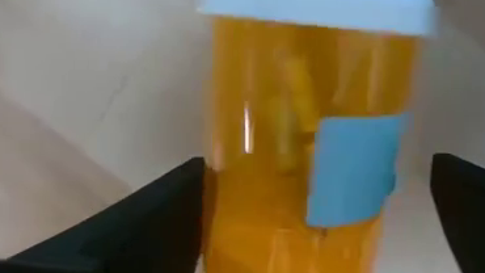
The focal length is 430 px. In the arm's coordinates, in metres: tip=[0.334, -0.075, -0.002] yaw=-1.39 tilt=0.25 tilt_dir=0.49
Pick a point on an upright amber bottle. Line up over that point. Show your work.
Upright amber bottle: at (307, 148)
Where the gripper would land: (318, 174)
Error right in the image ≈ -0.003 m
Error up in the image ≈ 0.013 m
Image right, in the arm's axes = (cos(yaw), sin(yaw)) = (cos(-1.39), sin(-1.39)) = (0.180, -0.984)
Image up, in the arm's axes = (-sin(yaw), cos(yaw)) = (0.984, 0.180)
Move = error right * image right + error up * image up = -0.003 * (0.180, -0.984) + 0.013 * (0.984, 0.180) = (0.012, 0.005) m
Goal = tip + move = (0.334, -0.075) + (0.012, 0.005) = (0.346, -0.070) m
Length of the move = sqrt(0.012^2 + 0.005^2) = 0.013 m
Lined up before moving (within 0.02 m)? 0.013 < 0.02, so yes
